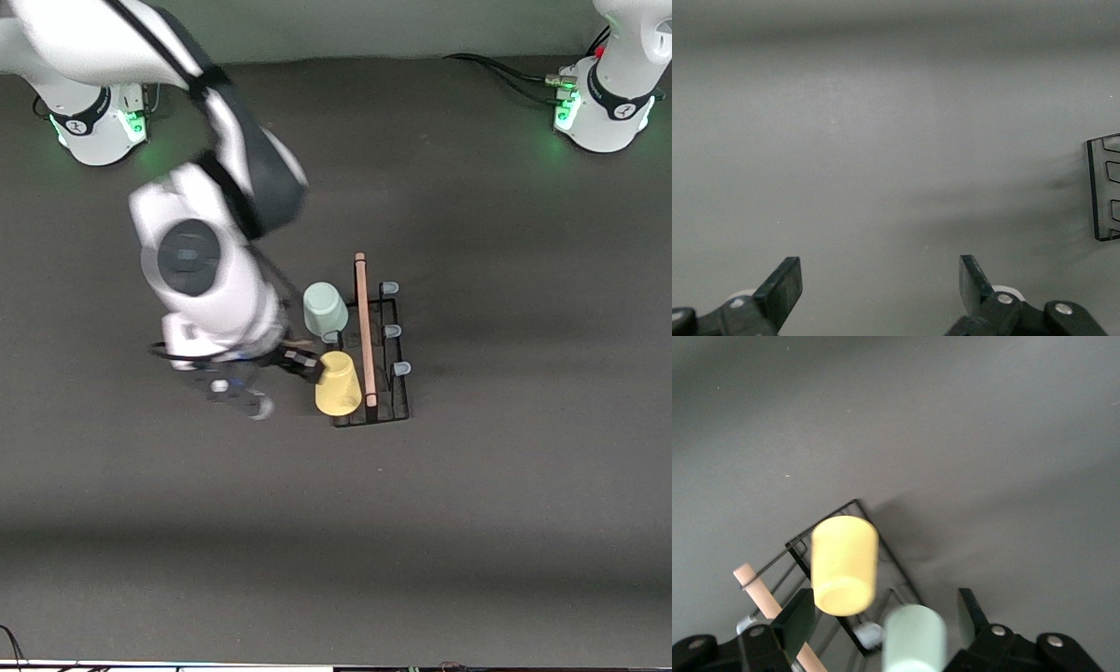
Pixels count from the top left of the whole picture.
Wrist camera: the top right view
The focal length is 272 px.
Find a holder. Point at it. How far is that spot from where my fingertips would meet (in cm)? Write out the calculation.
Where the fingertips would meet: pixel (881, 273), depth: about 16.4 cm
Holder: pixel (1104, 190), depth: about 57.8 cm
Forward = object depth - fingertip depth = 57.8 - 16.4 = 41.4 cm
Right of the fingertips: about 45.4 cm
Down from the fingertips: about -2.1 cm
Distance = sqrt(forward^2 + right^2 + down^2) = sqrt(41.4^2 + 45.4^2 + (-2.1)^2) = 61.5 cm
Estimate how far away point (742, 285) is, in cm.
59.7
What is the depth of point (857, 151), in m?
0.564
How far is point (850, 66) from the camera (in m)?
0.543
